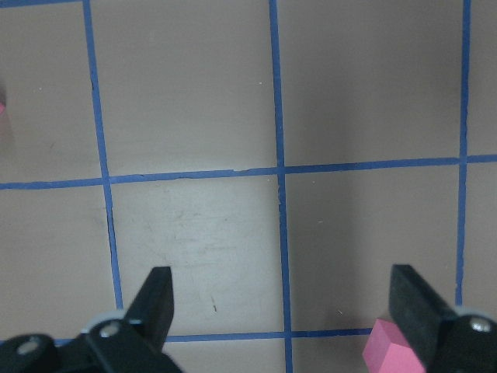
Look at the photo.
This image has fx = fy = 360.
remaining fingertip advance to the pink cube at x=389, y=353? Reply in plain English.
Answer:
The pink cube at x=389, y=353: 10.0 inches.
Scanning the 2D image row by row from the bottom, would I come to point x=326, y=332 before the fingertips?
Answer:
Yes.
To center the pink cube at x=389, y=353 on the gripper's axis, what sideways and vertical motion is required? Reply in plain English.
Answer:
Move the gripper 5.9 inches right and 8.9 inches down.
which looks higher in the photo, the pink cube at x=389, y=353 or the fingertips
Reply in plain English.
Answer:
In the photo, the fingertips appear higher than the pink cube at x=389, y=353.
